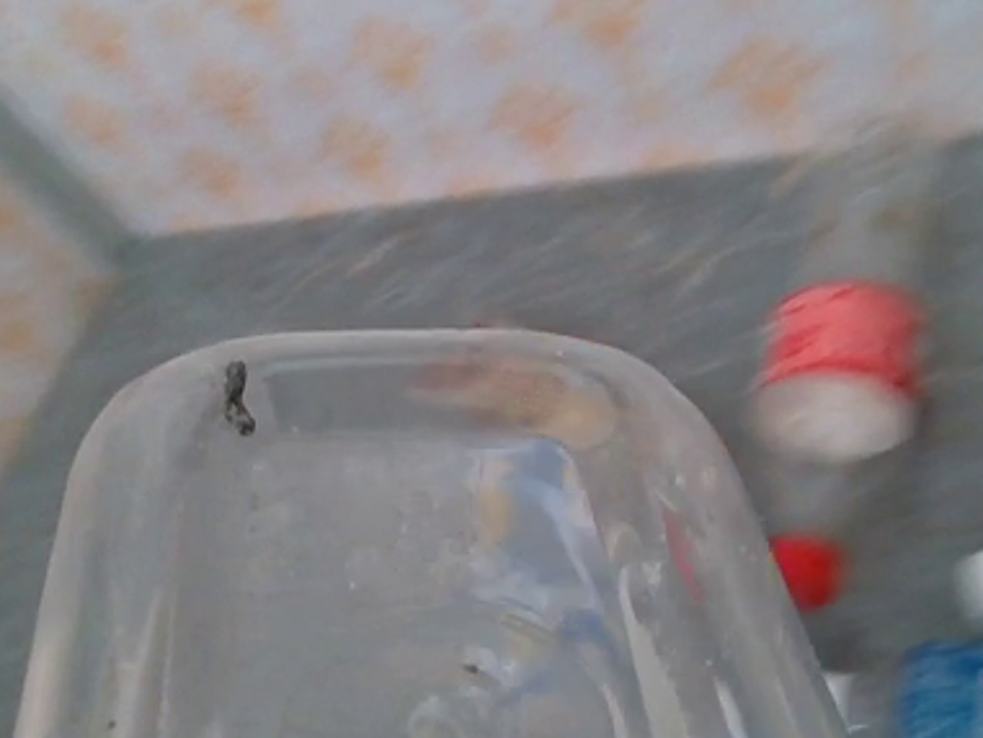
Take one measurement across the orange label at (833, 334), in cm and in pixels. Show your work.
Real span ≈ 5.8 cm
Endpoints: (771, 329), (918, 341)
Span in the image = √((918 - 771)² + (341 - 329)²) = 147 px
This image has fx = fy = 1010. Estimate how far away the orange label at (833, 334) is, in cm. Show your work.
Depth = focal length × real span / span in the image = 1010 × 5.8 / 147 = 39.9 cm
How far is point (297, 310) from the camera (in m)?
0.68
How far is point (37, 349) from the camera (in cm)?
82.3
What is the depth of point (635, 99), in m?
0.57
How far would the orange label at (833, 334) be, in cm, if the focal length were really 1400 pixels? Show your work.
Depth = focal length × real span / span in the image = 1400 × 5.8 / 147 = 55.2 cm
